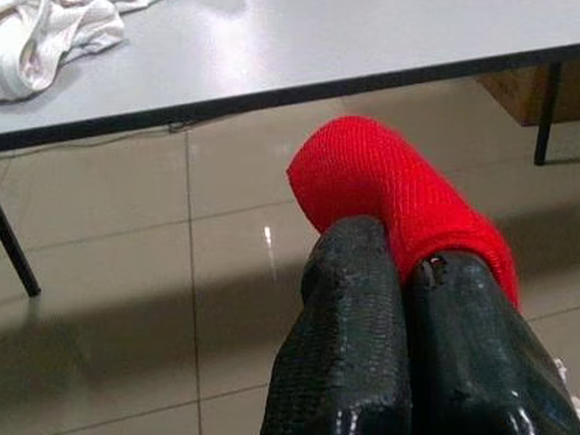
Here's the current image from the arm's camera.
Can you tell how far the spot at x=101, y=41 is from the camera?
54.4 centimeters
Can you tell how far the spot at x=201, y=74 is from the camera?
48.2 centimeters
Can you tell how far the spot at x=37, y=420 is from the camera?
104.8 centimeters
